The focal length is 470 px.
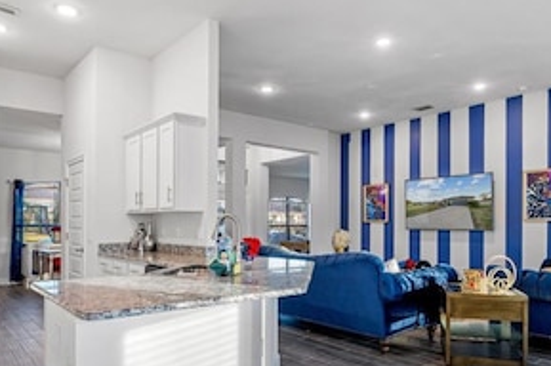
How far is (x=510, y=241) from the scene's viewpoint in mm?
6965

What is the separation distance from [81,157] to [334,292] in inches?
137

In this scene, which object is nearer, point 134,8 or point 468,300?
point 468,300

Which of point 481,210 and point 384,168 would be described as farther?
point 384,168

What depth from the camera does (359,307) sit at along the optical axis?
14.0ft

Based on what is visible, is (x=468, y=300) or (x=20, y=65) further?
(x=20, y=65)

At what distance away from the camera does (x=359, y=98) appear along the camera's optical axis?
716cm

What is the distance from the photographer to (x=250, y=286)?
2.39 meters

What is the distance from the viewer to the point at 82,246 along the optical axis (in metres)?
5.60

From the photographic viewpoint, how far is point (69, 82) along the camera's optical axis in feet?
21.1

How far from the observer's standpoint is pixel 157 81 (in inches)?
226

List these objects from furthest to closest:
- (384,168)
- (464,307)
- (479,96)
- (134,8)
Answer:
(384,168) > (479,96) > (134,8) > (464,307)

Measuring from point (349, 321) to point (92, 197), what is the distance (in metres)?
3.24

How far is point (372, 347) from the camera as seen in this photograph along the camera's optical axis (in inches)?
169

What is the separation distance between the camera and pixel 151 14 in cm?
462

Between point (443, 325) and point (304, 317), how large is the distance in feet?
4.93

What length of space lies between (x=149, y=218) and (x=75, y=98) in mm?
1813

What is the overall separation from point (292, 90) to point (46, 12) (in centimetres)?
326

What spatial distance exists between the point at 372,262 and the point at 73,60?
169 inches

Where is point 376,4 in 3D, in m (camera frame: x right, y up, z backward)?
(0.86, 1.46, -4.24)

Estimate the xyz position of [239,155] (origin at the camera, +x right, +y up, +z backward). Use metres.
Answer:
(-0.60, 0.40, -8.16)

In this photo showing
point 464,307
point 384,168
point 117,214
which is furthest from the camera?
point 384,168

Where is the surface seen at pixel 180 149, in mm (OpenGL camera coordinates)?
(-914, 282, -4686)
